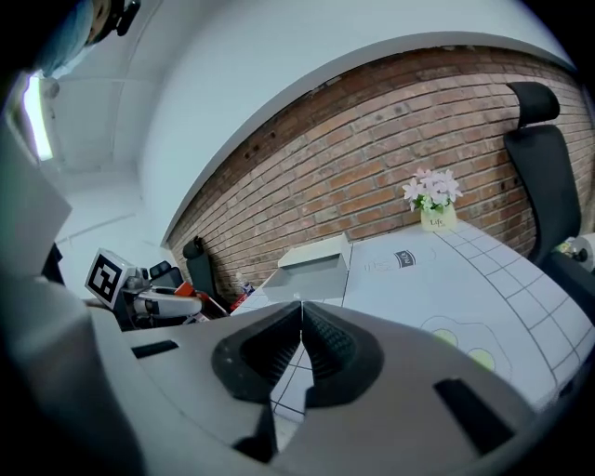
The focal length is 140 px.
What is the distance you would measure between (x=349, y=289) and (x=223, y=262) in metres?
1.154

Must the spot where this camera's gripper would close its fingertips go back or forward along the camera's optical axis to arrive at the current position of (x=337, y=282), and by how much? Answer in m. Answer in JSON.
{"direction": "forward", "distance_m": 0.204}

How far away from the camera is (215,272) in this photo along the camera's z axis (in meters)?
1.298

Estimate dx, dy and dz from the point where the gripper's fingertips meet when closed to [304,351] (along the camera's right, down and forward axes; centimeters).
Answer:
(1.5, 15.9, 10.5)

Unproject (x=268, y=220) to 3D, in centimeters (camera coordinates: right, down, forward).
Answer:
(-18.1, -8.1, 78.1)

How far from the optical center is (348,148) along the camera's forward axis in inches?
19.64

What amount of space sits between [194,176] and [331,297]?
102.1 centimetres

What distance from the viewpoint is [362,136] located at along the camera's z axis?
1.508 feet

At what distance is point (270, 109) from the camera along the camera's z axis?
47.3cm

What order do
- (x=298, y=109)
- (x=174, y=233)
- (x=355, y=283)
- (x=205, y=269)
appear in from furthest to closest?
1. (x=174, y=233)
2. (x=205, y=269)
3. (x=298, y=109)
4. (x=355, y=283)

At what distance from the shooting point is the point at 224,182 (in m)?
0.840

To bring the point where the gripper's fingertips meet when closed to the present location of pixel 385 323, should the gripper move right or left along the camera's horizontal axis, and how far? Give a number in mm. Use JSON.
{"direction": "right", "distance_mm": 57}

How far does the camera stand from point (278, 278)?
48.4 centimetres

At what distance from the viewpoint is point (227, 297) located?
137.3 centimetres

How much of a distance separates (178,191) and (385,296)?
1.434 meters

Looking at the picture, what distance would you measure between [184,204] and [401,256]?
1.492m

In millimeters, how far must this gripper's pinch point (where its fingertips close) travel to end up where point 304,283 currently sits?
369

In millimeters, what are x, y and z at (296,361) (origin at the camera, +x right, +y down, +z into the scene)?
(-7, 222, 198)

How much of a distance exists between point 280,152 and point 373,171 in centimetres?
43.3

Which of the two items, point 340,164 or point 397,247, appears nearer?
point 397,247

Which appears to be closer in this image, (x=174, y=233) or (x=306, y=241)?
(x=306, y=241)

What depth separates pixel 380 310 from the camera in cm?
22.9

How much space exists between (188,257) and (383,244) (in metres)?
1.628

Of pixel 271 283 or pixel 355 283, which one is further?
pixel 271 283

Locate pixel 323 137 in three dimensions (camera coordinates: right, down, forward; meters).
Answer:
(0.100, -0.413, 0.519)

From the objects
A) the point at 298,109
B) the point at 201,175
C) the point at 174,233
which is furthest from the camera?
the point at 174,233

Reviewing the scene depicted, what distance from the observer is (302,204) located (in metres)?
0.664
